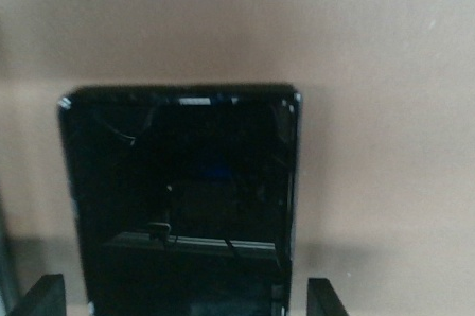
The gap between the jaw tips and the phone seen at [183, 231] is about 4.6 cm.
